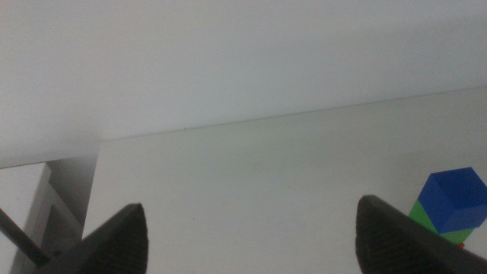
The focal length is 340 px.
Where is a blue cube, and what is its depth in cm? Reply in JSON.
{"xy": [455, 199], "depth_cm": 38.0}
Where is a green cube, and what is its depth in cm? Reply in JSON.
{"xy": [419, 215], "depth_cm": 43.9}
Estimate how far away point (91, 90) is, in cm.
59.9
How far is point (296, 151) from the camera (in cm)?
63.6
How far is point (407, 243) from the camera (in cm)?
8.6
